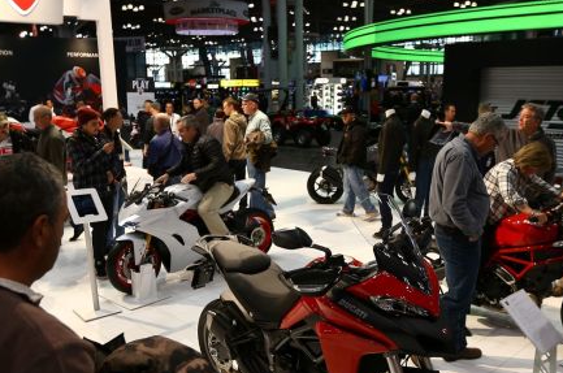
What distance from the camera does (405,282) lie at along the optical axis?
2.25 metres

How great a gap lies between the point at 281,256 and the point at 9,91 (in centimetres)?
1069

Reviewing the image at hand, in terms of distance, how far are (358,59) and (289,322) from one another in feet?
80.5

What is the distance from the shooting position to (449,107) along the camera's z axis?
23.7 ft

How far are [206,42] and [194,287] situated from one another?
4236cm

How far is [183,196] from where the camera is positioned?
5.02 metres

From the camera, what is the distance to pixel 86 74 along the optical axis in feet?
48.6

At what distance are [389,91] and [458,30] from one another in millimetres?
5334

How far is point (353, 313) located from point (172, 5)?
70.0 feet

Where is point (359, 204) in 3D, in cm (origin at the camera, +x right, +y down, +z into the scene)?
(118, 29, 840)

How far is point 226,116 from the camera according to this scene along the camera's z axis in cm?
784

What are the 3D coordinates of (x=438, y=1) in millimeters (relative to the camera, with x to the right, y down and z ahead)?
(8930, -10320, 32415)

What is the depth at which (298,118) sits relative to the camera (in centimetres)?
1601

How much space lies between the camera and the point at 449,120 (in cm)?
737

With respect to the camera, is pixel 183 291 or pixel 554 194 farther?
pixel 183 291

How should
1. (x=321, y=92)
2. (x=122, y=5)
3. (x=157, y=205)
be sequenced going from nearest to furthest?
(x=157, y=205) → (x=321, y=92) → (x=122, y=5)

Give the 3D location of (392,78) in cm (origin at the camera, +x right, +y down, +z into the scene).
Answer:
(622, -595, 3187)

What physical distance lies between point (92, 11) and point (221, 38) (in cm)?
3459

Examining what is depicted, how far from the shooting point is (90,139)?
532cm

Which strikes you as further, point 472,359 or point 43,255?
point 472,359

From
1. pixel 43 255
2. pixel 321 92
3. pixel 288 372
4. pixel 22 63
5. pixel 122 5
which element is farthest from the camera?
pixel 122 5

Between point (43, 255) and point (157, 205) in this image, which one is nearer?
point (43, 255)

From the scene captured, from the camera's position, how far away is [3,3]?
11.4 meters
